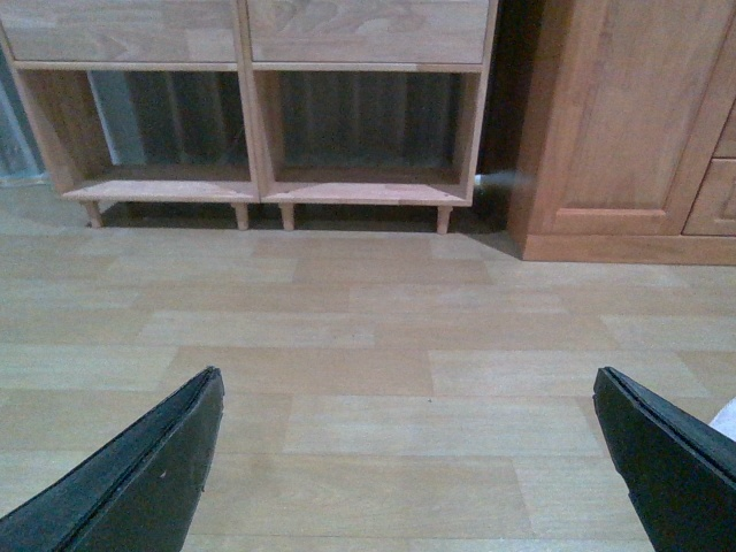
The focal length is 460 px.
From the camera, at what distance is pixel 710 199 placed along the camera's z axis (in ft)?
3.85

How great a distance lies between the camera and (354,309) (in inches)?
39.48

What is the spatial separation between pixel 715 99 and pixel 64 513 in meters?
1.37

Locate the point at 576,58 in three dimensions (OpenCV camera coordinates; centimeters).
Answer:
(46.1, -49.2, 99.8)

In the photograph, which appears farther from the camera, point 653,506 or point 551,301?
point 551,301

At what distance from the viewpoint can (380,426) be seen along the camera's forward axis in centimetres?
74.4

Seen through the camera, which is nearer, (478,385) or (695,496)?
(695,496)

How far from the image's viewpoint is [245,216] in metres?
1.33

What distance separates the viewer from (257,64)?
44.63 inches

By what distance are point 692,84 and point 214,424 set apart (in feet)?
4.27

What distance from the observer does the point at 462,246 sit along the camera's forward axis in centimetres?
124.6

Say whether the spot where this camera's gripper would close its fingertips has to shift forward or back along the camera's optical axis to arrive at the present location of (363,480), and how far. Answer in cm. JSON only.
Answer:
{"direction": "forward", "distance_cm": 55.9}

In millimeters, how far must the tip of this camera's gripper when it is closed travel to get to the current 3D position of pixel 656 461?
49

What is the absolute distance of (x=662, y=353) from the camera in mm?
898

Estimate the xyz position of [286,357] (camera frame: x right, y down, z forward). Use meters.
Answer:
(-0.154, 0.145, 0.877)

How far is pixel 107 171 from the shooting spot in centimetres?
148.6

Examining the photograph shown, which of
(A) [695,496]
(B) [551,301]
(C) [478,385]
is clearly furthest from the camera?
(B) [551,301]

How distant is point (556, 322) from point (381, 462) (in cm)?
51.2

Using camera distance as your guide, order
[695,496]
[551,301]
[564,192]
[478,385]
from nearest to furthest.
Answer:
[695,496]
[478,385]
[551,301]
[564,192]

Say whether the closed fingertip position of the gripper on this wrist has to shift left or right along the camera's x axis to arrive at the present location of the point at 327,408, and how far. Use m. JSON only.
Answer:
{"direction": "left", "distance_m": 0.076}

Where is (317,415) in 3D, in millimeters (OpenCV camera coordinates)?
(-82, 224, 761)

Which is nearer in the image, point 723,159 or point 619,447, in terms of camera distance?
point 619,447

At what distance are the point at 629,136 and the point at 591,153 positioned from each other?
0.303 ft

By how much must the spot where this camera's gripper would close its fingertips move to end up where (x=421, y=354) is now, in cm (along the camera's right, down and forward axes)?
(9.7, 12.0, 78.9)

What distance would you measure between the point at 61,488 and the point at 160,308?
1.02 metres

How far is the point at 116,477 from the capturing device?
6.7cm

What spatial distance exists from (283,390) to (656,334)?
76.6cm
